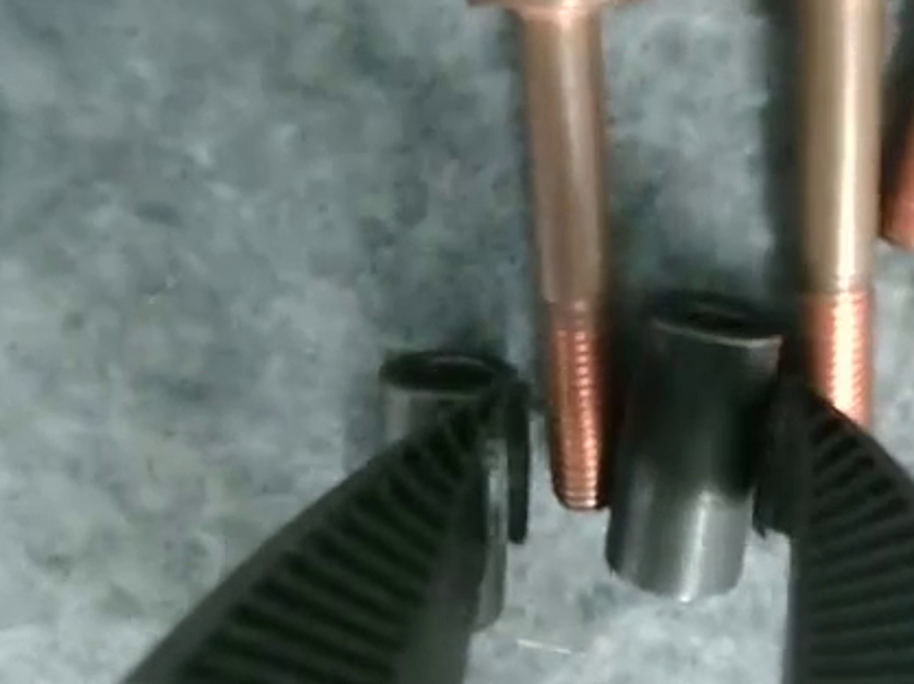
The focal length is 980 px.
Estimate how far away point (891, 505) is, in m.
0.098
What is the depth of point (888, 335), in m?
0.123
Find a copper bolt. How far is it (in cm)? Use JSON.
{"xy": [558, 167], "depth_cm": 11.6}
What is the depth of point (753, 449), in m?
0.118
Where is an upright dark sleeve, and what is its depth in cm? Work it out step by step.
Pixel: (694, 449)
Edge pixels: (670, 597), (712, 294)
Apparent size = √((712 − 670)² + (597 − 294)²) = 306 px
Physical size ≈ 3.7 cm
Distance from the camera = focal length × physical size ÷ apparent size = 980 × 3.7 ÷ 306 = 11.8 cm
